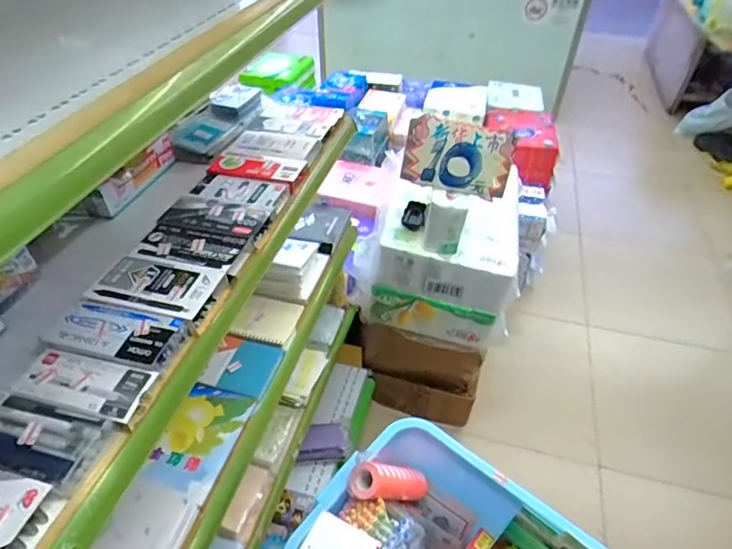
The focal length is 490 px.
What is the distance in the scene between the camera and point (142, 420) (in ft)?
1.616

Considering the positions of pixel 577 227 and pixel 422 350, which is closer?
pixel 422 350

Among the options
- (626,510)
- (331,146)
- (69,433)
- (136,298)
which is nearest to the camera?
(69,433)

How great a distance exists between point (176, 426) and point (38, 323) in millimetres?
288

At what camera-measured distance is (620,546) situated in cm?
148.7

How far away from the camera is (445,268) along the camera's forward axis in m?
1.204

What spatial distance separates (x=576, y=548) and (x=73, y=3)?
3.577 ft

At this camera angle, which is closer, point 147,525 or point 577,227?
point 147,525

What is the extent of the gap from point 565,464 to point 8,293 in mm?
1578

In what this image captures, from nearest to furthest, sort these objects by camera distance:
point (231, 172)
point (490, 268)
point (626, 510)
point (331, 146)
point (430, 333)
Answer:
point (231, 172), point (331, 146), point (490, 268), point (430, 333), point (626, 510)

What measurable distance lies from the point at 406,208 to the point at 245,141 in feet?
1.833

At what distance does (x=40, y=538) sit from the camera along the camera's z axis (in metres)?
0.413

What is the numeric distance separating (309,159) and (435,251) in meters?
0.479

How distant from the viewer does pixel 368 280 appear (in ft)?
4.257

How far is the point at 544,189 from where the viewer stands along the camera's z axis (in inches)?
78.12

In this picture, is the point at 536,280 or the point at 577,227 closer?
the point at 536,280

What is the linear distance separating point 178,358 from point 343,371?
3.541 feet

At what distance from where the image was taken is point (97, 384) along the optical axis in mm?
505

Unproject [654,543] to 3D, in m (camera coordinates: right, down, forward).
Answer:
(0.841, 0.783, 1.419)

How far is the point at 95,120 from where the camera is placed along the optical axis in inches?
14.50

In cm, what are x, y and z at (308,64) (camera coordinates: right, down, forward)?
(-28.6, -104.5, 242.5)

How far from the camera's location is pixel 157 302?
22.64 inches

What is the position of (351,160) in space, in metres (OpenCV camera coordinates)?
(-0.054, -0.417, 1.775)
